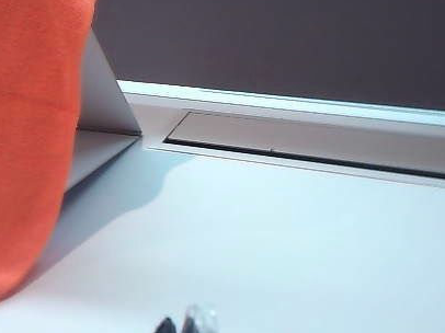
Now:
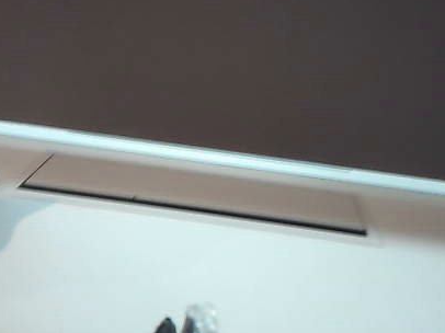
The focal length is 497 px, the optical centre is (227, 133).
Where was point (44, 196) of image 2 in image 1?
[186, 150]
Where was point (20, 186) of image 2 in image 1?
[164, 141]
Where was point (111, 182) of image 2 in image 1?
[247, 136]
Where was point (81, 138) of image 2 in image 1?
[216, 95]
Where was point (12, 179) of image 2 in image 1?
[157, 134]
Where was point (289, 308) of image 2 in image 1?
out of view
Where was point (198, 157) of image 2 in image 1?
[334, 110]
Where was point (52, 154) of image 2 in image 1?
[190, 111]
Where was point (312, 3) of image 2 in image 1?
out of view
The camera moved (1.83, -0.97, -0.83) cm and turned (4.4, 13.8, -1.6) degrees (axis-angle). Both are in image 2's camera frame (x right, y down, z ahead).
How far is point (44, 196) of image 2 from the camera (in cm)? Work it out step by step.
In image 1: (186, 150)
Lens distortion: small
Corrected for the turn = (186, 150) rotated by (-4.4, -13.8, 1.6) degrees = (59, 187)
Shift in x = 59 - 44 = 15 px
Pixels from centre = 59 - 227 = -168 px
Depth = (focal length · move right - pixels from centre · move ahead) / shift = (497 · 1.83 - (-168) · (-0.83)) / 15 = (909.51 - 139.44) / 15 = 770.07 / 15 = 51.3 cm
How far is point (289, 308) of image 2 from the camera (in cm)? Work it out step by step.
In image 1: out of view, so can't triangulate
Estimated depth ≈ 39.8 cm
